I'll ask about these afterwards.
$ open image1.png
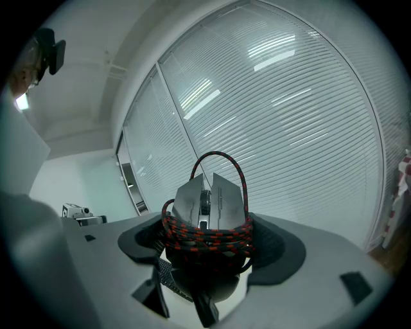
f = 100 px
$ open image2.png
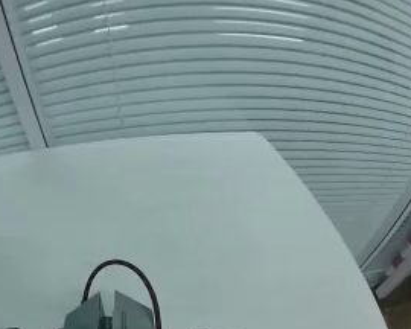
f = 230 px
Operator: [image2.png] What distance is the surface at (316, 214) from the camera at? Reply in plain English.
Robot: The distance from the camera to the surface at (316, 214) is 0.310 m.
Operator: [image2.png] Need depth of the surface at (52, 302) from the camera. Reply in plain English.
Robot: The surface at (52, 302) sits 0.151 m from the camera.
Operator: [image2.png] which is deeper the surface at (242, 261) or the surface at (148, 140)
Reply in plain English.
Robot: Of the surface at (242, 261) and the surface at (148, 140), the camera is farther from the surface at (148, 140).
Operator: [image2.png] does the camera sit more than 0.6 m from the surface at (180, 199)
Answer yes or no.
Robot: no
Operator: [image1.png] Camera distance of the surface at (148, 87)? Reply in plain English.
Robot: The surface at (148, 87) sits 0.849 m from the camera.
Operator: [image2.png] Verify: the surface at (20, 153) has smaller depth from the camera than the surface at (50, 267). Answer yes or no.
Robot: no
